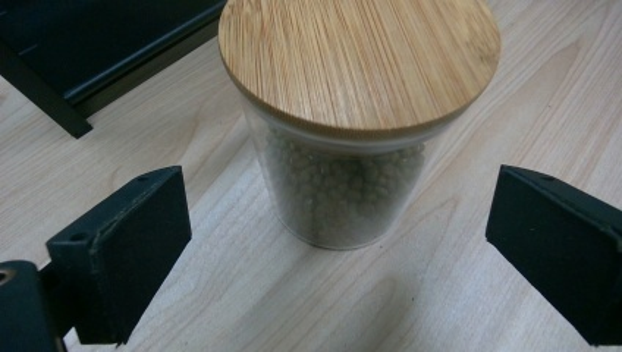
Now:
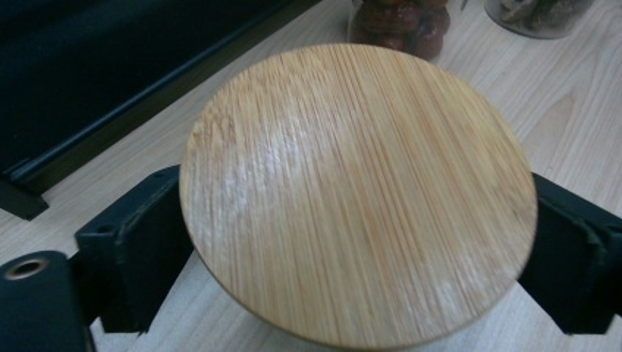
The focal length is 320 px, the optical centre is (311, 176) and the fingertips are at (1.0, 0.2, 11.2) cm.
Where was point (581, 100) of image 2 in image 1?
[587, 48]
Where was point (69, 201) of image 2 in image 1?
[110, 124]
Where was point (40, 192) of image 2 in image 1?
[86, 116]
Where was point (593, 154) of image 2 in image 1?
[592, 95]
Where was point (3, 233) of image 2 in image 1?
[56, 148]
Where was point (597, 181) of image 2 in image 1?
[594, 118]
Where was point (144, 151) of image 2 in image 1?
[174, 86]
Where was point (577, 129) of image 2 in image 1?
[579, 73]
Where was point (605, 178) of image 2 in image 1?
[602, 115]
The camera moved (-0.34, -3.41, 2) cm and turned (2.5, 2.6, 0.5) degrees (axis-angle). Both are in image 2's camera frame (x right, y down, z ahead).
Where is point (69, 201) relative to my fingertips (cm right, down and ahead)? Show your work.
In image 1: (110, 124)
Lens distortion: small
Corrected for the turn = (110, 124) rotated by (-2.5, -2.6, -0.5) degrees = (90, 139)
Parallax in y = 139 - 201 = -62 px
Pixels from centre = 139 - 176 = -37 px
Depth = (focal length * move down - pixels from centre * move ahead) / parallax = (320 * (-3.41) - (-37) * 2) / (-62) = (-1091.2 - (-74)) / (-62) = -1017.2 / (-62) = 16.4 cm
Right of the camera = (x - centre x) * depth / focal length = (69 - 311) * 16.4 / 320 = -12.4 cm
Down from the camera = (y - centre y) * depth / focal length = (201 - 176) * 16.4 / 320 = 1.3 cm
Offset = (right, down, depth) - fingertips = (-12.4, 1.3, 16.4) - (1.0, 0.2, 11.2) = (-13.4, 1.1, 5.2) cm
Between the fingers? no
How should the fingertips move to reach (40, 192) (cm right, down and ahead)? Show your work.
In image 1: (86, 116)
Lens distortion: small
Corrected for the turn = (86, 116) rotated by (-2.5, -2.6, -0.5) degrees = (65, 131)
Parallax in y = 131 - 192 = -61 px
Pixels from centre = 131 - 176 = -45 px
Depth = (focal length * move down - pixels from centre * move ahead) / parallax = (320 * (-3.41) - (-45) * 2) / (-61) = (-1091.2 - (-90)) / (-61) = -1001.2 / (-61) = 16.4 cm
Right of the camera ≈ -14.1 cm
Down from the camera ≈ 0.9 cm
Offset = (right, down, depth) - fingertips = (-14.1, 0.9, 16.4) - (1.0, 0.2, 11.2) = (-15.1, 0.7, 5.2) cm
Between the fingers? no
